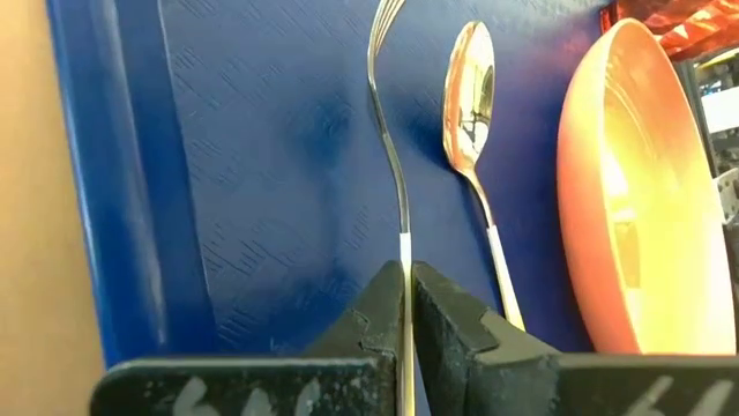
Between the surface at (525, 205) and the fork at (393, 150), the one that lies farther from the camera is the surface at (525, 205).
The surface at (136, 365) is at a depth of 3.5 centimetres.
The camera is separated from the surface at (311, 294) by 11.4 centimetres.
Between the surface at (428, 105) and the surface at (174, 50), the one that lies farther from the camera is the surface at (428, 105).
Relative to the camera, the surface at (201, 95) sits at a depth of 10.3 centimetres.
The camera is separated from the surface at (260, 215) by 10.8 centimetres.
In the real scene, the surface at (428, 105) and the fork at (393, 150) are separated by 3.3 centimetres, point to point.
